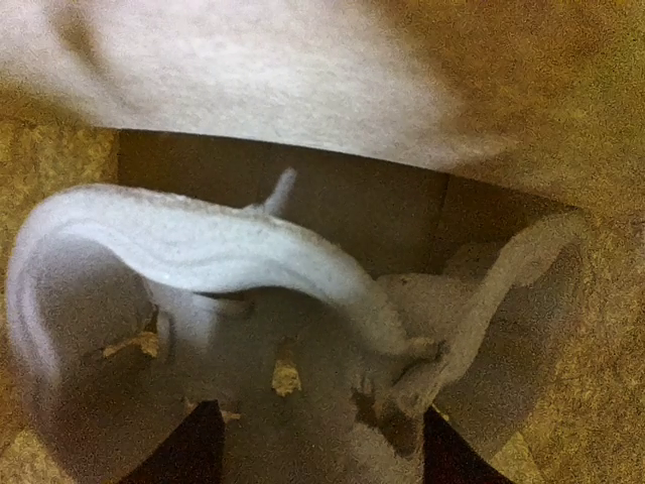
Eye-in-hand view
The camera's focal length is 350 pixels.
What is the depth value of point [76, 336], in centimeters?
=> 10.2 centimeters
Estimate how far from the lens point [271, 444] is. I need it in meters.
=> 0.105 meters
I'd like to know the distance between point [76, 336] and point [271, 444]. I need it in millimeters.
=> 80 millimeters
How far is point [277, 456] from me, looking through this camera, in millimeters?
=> 99 millimeters
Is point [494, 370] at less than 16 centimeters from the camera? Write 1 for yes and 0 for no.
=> 1
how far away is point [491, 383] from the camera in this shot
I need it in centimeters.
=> 11.7 centimeters
